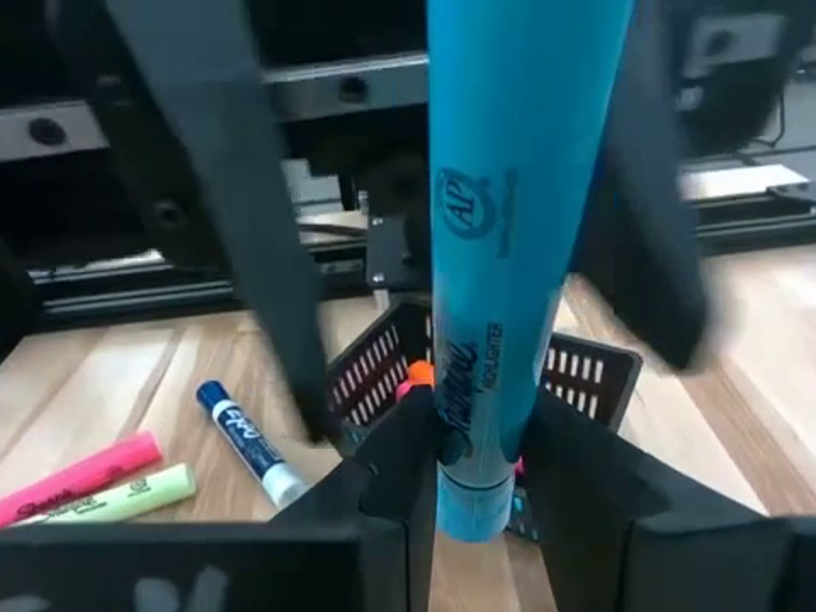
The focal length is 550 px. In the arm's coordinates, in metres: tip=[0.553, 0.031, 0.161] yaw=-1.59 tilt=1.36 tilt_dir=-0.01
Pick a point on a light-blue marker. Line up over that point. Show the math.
Light-blue marker: pixel (522, 51)
Where the gripper would land: below the image
Error right in the image ≈ 0.000 m
Error up in the image ≈ -0.031 m, after correcting for the viewing angle (in raw pixels, the point is above the landing spot)
Image right, in the arm's axes = (cos(yaw), sin(yaw)) = (cos(-1.59), sin(-1.59)) = (-0.019, -1.000)
Image up, in the arm's axes = (-sin(yaw), cos(yaw)) = (1.000, -0.019)
Move = error right · image right + error up · image up = 0.000 · (-0.019, -1.000) + (-0.031) · (1.000, -0.019) = (-0.031, 0.001) m
Target = tip + move = (0.553, 0.031) + (-0.031, 0.001) = (0.522, 0.032) m
Distance to move = √((-0.031)² + 0.001²) = 0.031 m
Lined up before the move (within 0.02 m)? 0.031 ≥ 0.02, so no
